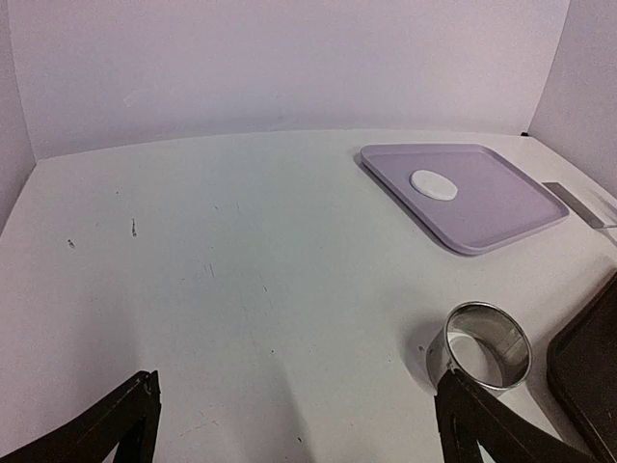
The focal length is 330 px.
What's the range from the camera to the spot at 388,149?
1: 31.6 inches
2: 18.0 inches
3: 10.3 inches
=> 2
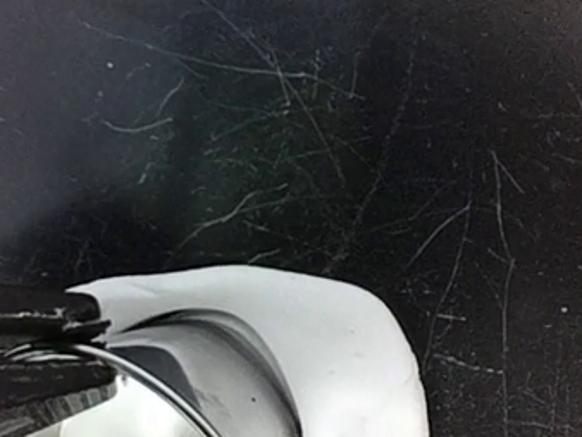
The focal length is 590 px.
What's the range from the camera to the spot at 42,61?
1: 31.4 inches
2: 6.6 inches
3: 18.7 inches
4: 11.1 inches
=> 2
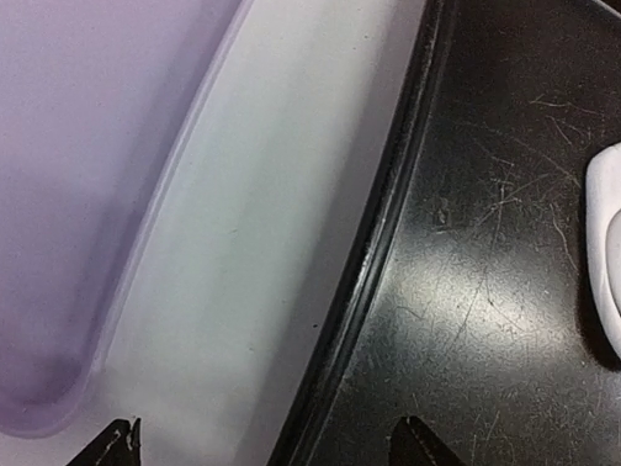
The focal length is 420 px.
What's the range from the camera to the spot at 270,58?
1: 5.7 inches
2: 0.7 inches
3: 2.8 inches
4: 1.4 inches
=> 1
